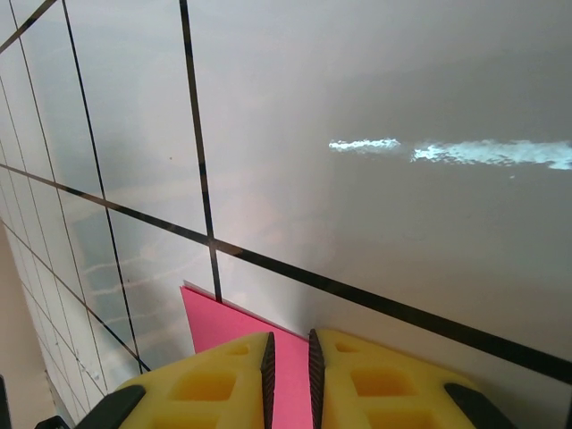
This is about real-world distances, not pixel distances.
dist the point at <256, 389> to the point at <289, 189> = 1.8 inches
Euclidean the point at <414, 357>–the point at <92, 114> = 6.8 inches
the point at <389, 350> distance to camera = 3.0 inches
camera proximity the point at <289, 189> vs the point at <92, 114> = The point at <289, 189>
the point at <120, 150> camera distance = 6.2 inches
